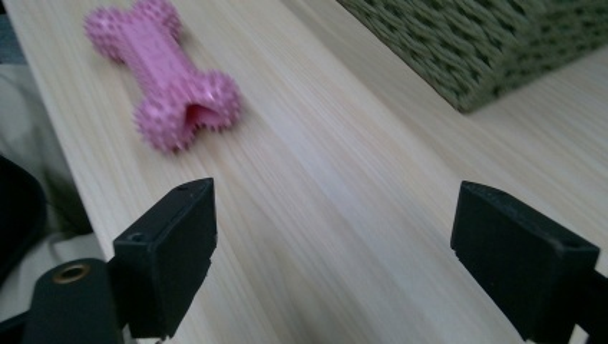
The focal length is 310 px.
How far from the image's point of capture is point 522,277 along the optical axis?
0.070m

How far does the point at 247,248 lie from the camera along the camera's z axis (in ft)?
0.493

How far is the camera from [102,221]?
153mm

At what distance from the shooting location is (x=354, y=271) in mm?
147

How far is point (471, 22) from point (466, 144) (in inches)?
2.76

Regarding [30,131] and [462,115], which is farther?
[30,131]

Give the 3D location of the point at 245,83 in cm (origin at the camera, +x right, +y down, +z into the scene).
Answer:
(-3.8, -5.9, 20.8)

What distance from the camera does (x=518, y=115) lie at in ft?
0.677

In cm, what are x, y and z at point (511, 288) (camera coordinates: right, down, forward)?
(4.9, 2.8, 7.4)

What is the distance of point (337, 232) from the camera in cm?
15.7

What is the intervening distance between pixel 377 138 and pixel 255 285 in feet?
0.360

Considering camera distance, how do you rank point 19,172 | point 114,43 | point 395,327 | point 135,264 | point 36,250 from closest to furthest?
point 135,264 < point 395,327 < point 114,43 < point 36,250 < point 19,172

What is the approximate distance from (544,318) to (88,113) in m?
0.227

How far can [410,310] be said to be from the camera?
0.140m

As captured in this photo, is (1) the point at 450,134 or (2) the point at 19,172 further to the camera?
(2) the point at 19,172

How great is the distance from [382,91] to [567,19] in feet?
0.348

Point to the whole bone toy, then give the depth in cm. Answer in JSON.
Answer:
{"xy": [168, 76], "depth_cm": 17.1}

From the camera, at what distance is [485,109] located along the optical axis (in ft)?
0.681
